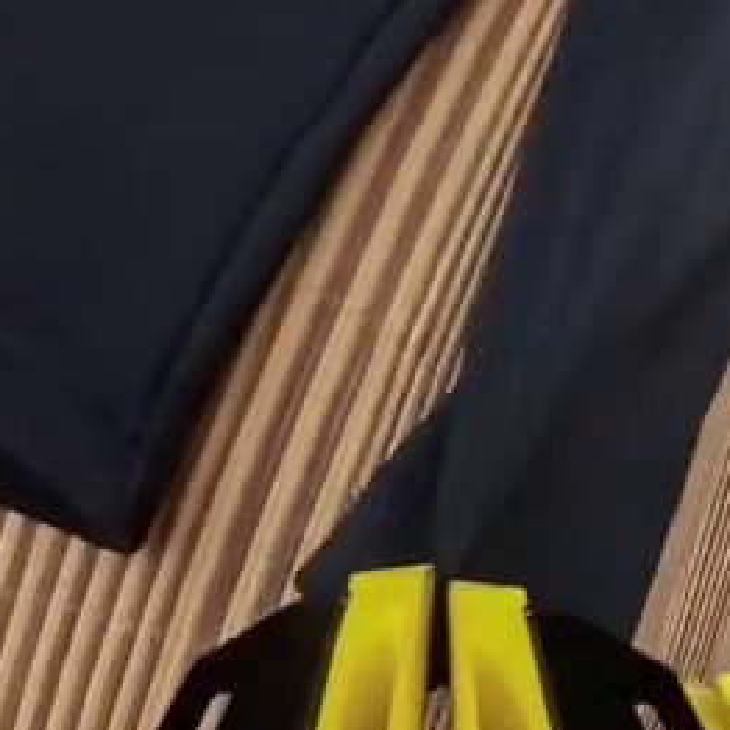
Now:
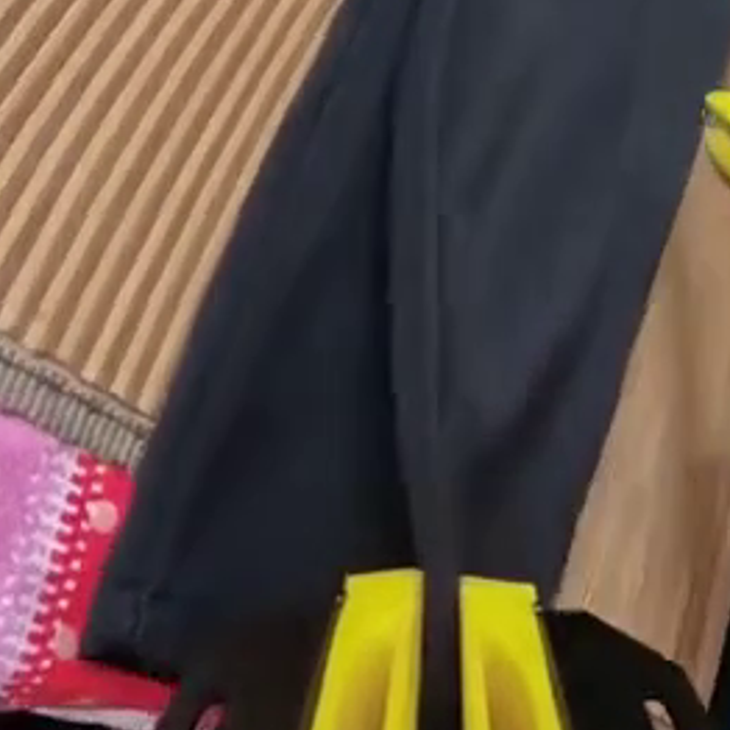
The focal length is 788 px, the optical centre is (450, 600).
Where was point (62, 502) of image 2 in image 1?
out of view
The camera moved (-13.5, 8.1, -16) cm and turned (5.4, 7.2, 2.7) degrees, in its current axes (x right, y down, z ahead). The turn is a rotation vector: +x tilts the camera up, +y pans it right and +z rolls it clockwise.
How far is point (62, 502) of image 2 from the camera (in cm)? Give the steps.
Match in image 1: out of view, so can't triangulate
Estimated depth: about 19.5 cm
